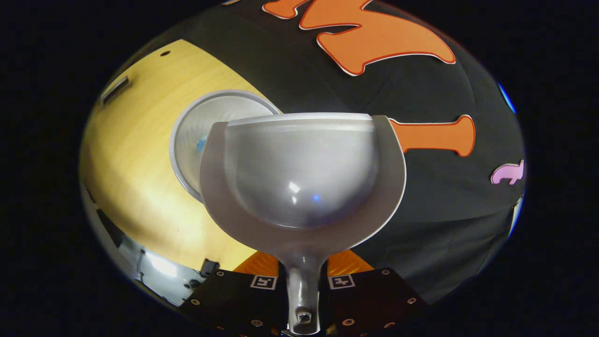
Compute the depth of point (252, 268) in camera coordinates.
~81 millimeters

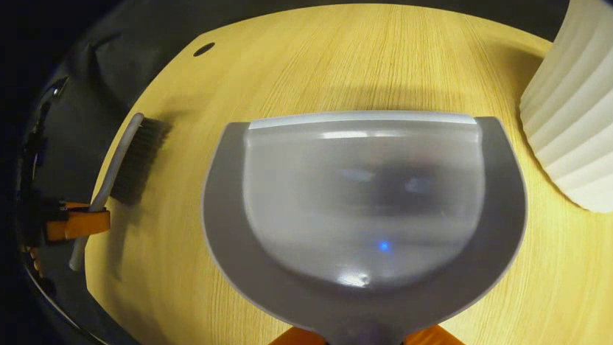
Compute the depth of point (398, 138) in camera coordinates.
~166 millimeters

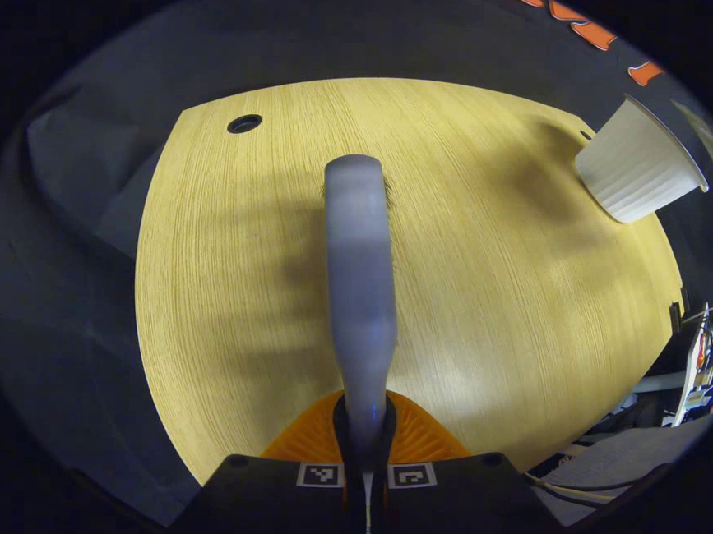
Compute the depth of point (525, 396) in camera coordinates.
~165 millimeters

